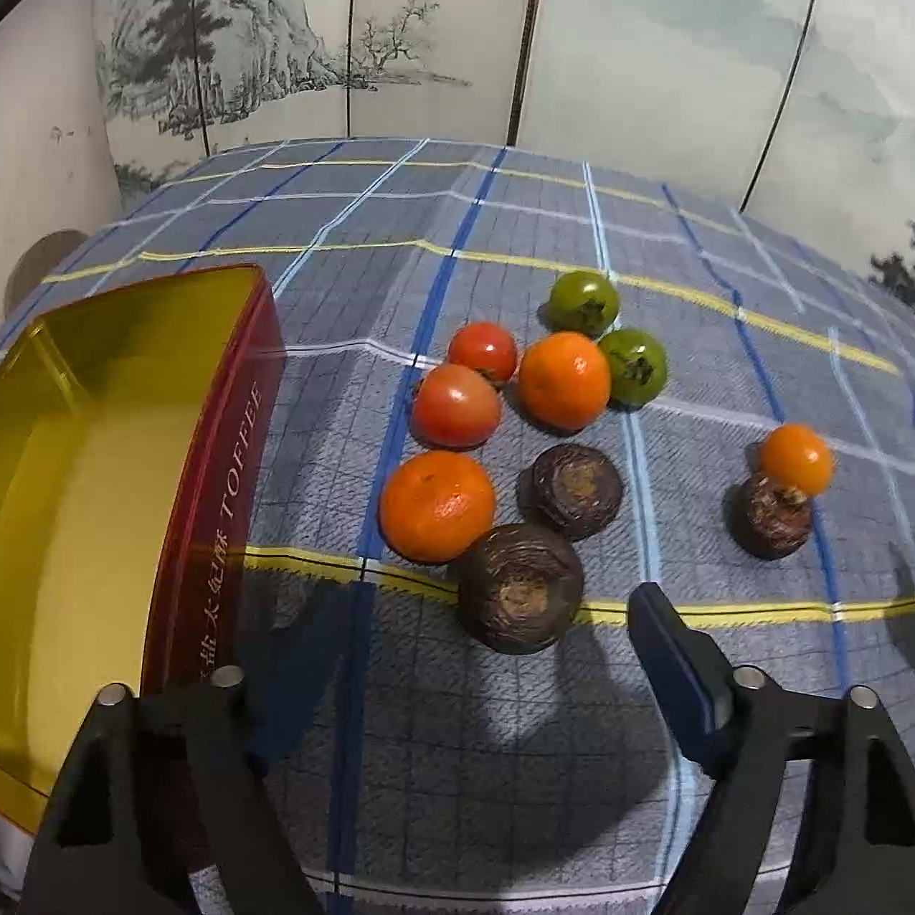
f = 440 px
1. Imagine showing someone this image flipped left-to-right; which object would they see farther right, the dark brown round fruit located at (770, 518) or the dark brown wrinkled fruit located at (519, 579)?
the dark brown wrinkled fruit
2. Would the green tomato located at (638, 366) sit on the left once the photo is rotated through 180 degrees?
yes
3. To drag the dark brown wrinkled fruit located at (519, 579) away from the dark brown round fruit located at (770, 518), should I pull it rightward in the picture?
no
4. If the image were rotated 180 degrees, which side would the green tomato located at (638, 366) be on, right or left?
left
